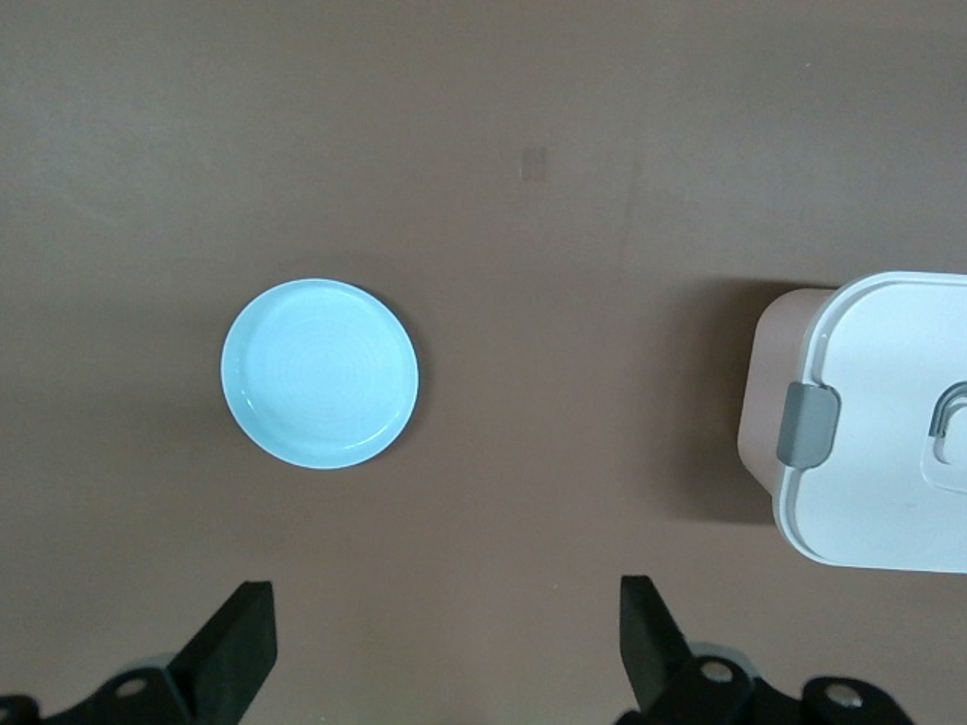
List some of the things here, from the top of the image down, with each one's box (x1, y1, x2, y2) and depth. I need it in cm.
white plastic storage box: [739, 272, 967, 572], 43.8 cm
light blue plate: [221, 279, 419, 470], 56.9 cm

